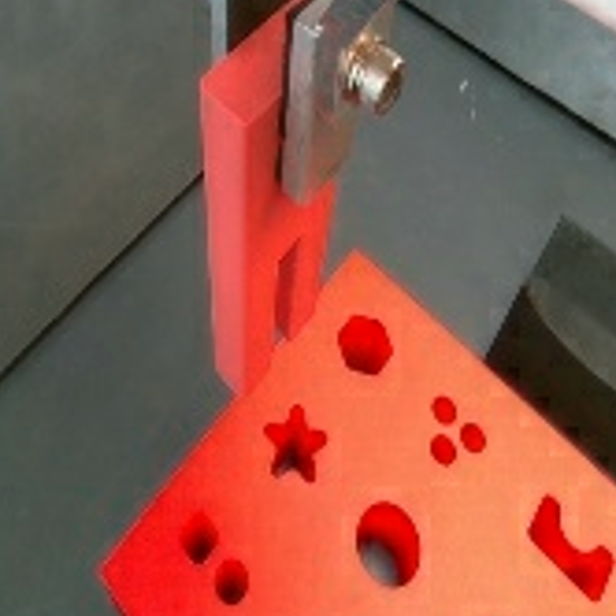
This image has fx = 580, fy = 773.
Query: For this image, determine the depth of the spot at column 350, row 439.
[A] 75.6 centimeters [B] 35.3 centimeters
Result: [B]
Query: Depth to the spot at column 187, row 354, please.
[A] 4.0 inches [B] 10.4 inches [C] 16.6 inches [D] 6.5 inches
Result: [C]
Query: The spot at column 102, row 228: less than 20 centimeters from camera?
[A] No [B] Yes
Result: [A]
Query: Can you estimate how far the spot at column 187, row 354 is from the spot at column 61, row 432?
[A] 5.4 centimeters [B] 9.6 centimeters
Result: [B]
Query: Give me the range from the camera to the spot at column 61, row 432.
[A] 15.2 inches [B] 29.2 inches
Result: [A]
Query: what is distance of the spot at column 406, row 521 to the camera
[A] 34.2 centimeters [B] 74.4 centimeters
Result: [A]
